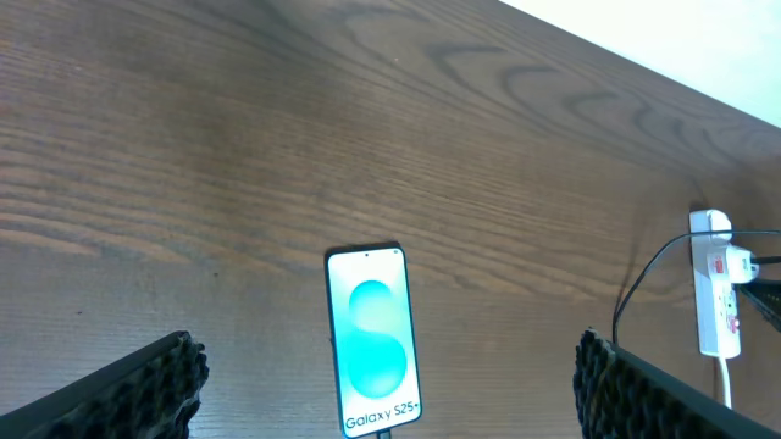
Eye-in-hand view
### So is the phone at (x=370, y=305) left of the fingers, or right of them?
left

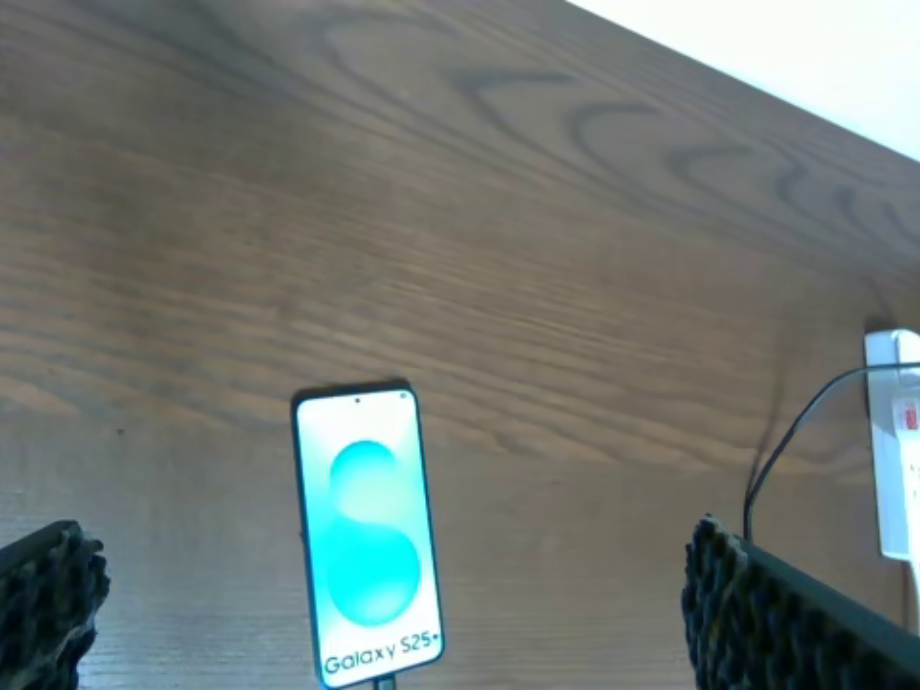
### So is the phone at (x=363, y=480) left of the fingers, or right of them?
left

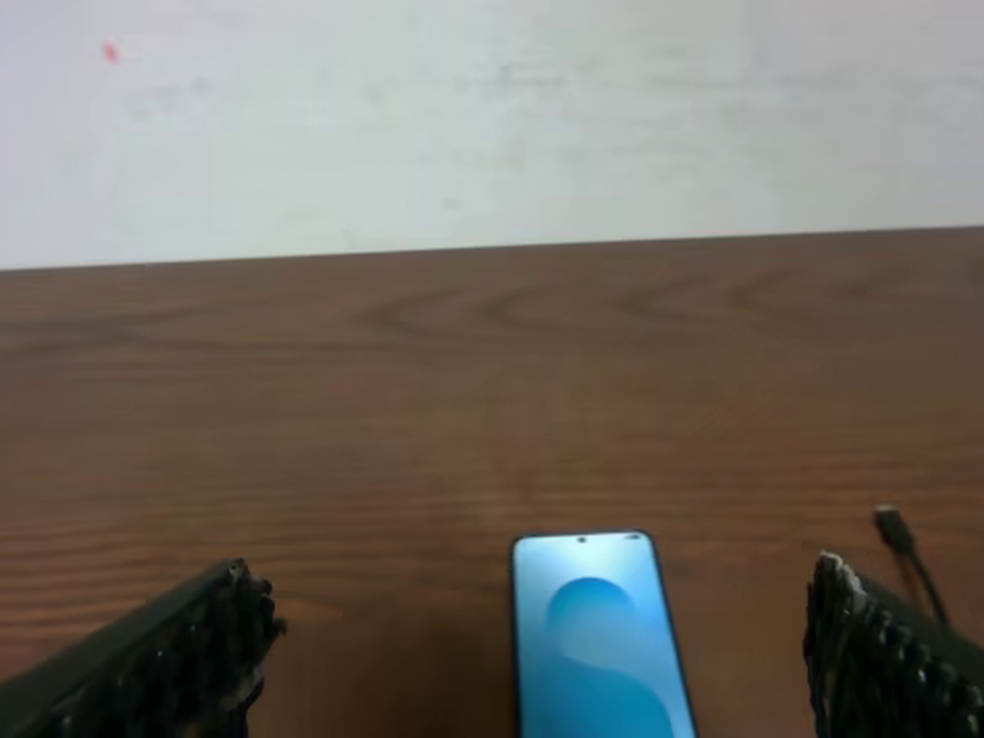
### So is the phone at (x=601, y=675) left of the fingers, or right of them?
right

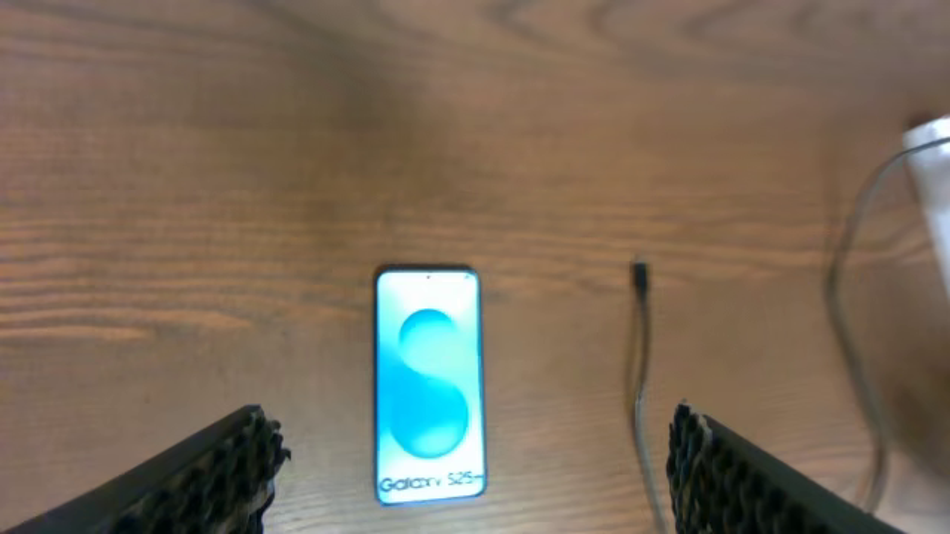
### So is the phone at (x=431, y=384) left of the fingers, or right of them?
left

